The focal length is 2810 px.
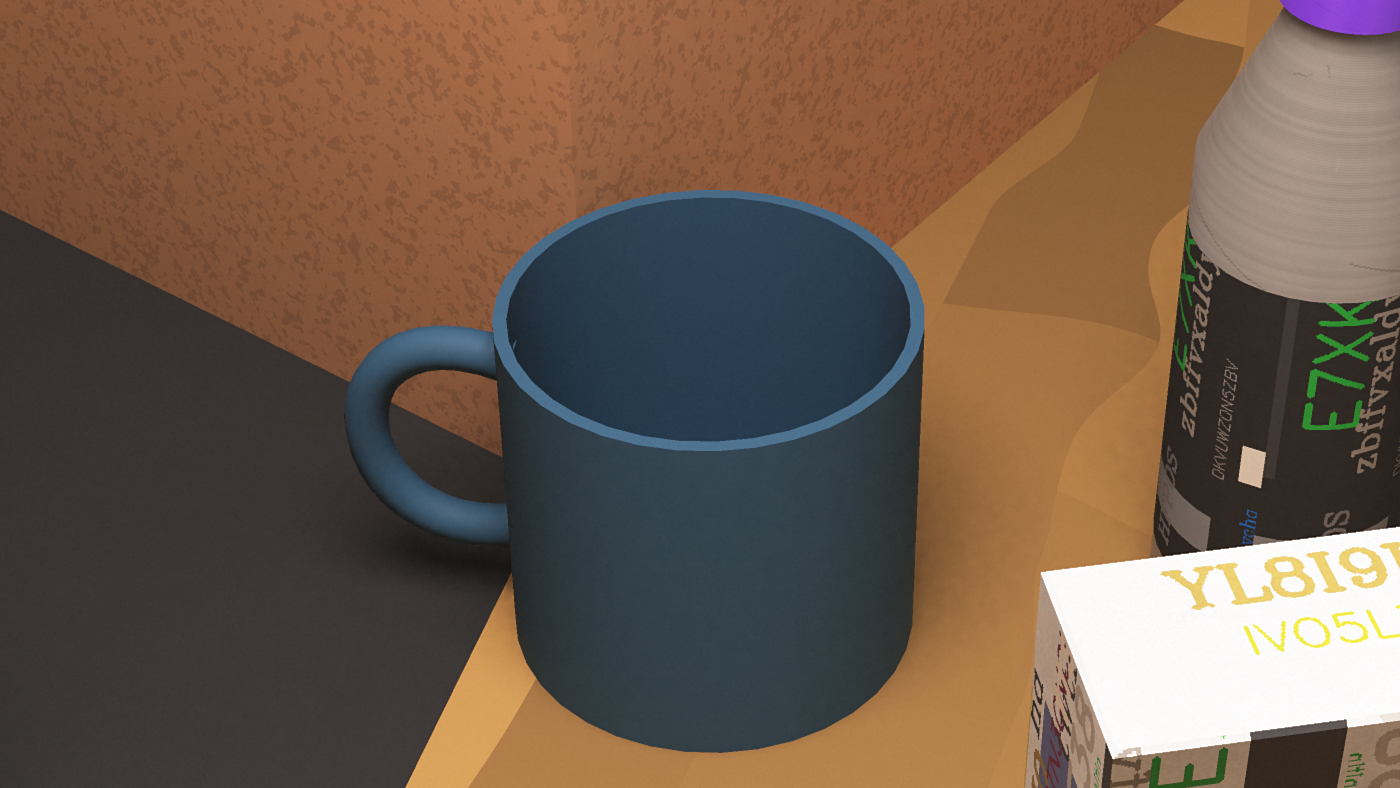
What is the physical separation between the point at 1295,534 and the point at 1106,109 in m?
0.232

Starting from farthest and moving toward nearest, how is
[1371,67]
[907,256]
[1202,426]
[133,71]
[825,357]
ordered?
[907,256], [133,71], [825,357], [1202,426], [1371,67]

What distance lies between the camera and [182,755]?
61.4cm

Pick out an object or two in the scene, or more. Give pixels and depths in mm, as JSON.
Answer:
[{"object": "mug", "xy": [690, 535], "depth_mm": 573}]

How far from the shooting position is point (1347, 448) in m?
0.592

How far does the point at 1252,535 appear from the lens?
609 millimetres

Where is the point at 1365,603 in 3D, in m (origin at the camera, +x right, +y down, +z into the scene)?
(0.093, 0.029, 0.392)

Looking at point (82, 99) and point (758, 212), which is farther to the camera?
point (82, 99)

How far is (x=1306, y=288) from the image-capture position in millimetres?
566

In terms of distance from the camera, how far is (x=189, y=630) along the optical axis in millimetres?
645

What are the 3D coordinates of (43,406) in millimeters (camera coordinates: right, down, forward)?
(-166, 3, 710)

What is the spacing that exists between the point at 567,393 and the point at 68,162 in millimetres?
181

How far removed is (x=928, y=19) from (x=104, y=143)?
21.5 centimetres

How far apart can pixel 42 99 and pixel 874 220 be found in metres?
0.220

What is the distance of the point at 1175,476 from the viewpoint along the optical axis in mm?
620

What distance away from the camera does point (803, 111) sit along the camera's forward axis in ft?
2.267

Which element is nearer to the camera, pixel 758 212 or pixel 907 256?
pixel 758 212

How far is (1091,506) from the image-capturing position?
674 mm
